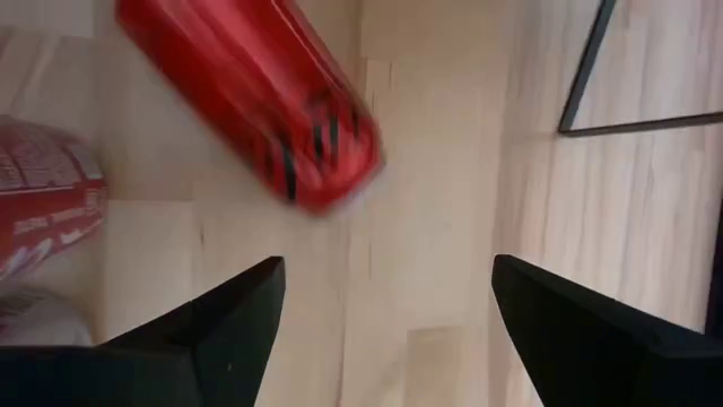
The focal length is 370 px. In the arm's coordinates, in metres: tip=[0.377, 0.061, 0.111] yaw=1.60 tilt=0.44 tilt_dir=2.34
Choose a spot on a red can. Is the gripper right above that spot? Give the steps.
Red can: pixel (237, 50)
Spot straight below the gripper: (312, 223)
Offset right in the picture ≈ -0.042 m
Offset up in the picture ≈ 0.076 m
Picture right, in the arm's axes = (cos(yaw), sin(yaw)) = (cos(1.60), sin(1.60)) = (-0.029, 1.000)
Picture up, in the arm's axes = (-sin(yaw), cos(yaw)) = (-1.000, -0.029)
Move = offset right × picture right + offset up × picture up = -0.042 × (-0.029, 1.000) + 0.076 × (-1.000, -0.029) = (-0.075, -0.044) m
Target = tip + move = (0.377, 0.061) + (-0.075, -0.044) = (0.302, 0.017) m
Distance to move = √((-0.075)² + (-0.044)²) = 0.087 m
Lined up (within 0.02 m)? 0.087 ≥ 0.02, so no
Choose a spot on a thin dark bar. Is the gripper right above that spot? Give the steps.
Thin dark bar: pixel (599, 28)
Spot straight below the gripper: (312, 223)
Offset right in the picture ≈ 0.232 m
Offset up in the picture ≈ 0.146 m
Picture right, in the arm's axes = (cos(yaw), sin(yaw)) = (cos(1.60), sin(1.60)) = (-0.029, 1.000)
Picture up, in the arm's axes = (-sin(yaw), cos(yaw)) = (-1.000, -0.029)
Move = offset right × picture right + offset up × picture up = 0.232 × (-0.029, 1.000) + 0.146 × (-1.000, -0.029) = (-0.153, 0.228) m
Target = tip + move = (0.377, 0.061) + (-0.153, 0.228) = (0.224, 0.289) m
Distance to move = √((-0.153)² + 0.228²) = 0.275 m
Lined up (within 0.02 m)? 0.275 ≥ 0.02, so no
